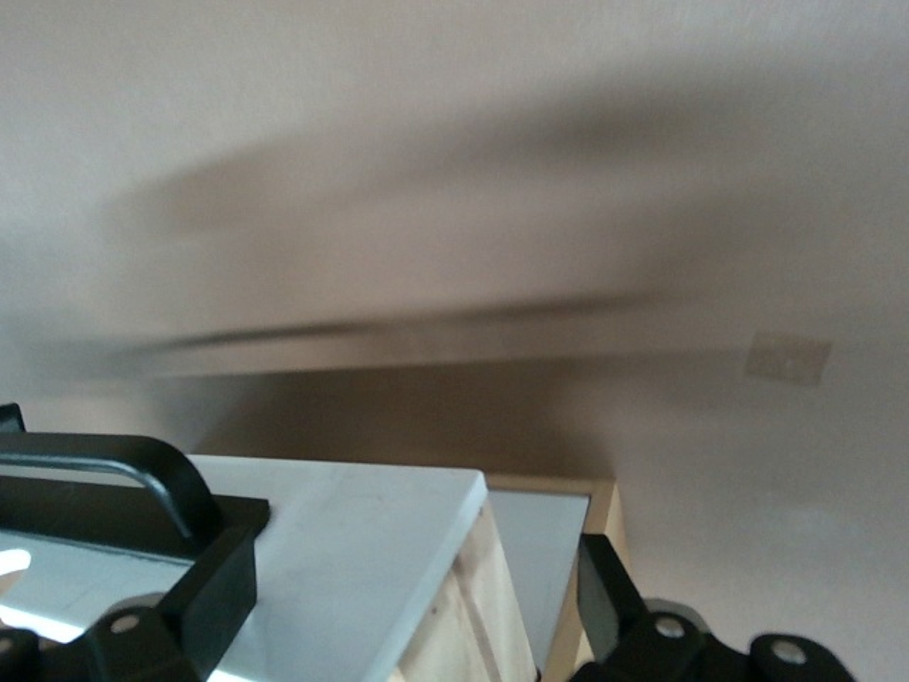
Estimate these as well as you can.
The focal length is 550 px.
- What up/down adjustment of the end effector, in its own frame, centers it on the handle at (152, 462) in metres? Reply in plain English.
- The gripper-frame vertical offset from the gripper line to the handle comes out to 0.026 meters up.
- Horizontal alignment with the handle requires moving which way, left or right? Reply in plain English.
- Horizontally, the handle is offset from the gripper to the left.
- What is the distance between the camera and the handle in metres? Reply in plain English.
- From where the picture was taken, the handle is about 0.158 meters away.
